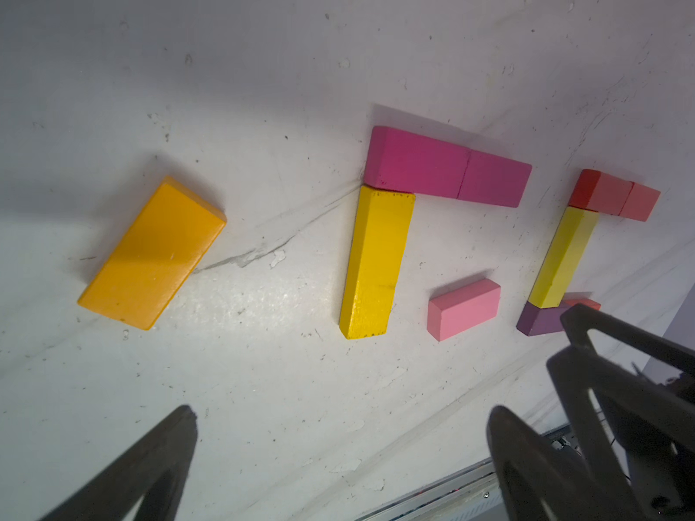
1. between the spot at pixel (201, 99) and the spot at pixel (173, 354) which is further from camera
spot at pixel (173, 354)
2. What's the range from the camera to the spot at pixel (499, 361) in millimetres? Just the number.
304
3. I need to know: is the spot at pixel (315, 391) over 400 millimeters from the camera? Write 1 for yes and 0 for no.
0
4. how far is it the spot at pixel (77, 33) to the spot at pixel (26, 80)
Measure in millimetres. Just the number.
23
